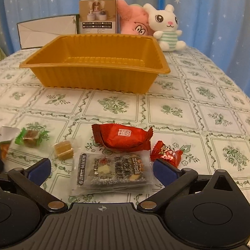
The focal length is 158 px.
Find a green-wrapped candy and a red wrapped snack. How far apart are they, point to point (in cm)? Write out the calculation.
Green-wrapped candy: pixel (31, 137), depth ≈ 19.1 cm
Red wrapped snack: pixel (122, 137), depth ≈ 16.1 cm
Gap across the image ≈ 11.3 cm
Depth gap = 19.1 - 16.1 = 3.0 cm
Total distance = √(gap across the image² + depth gap²) = √(11.3² + 3.0²) = 11.7 cm
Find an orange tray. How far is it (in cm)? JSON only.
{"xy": [95, 81], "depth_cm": 27.8}
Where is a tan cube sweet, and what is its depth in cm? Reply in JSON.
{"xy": [63, 150], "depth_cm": 18.0}
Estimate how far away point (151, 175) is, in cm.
15.0
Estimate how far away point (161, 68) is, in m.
0.228
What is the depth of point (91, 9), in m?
0.457
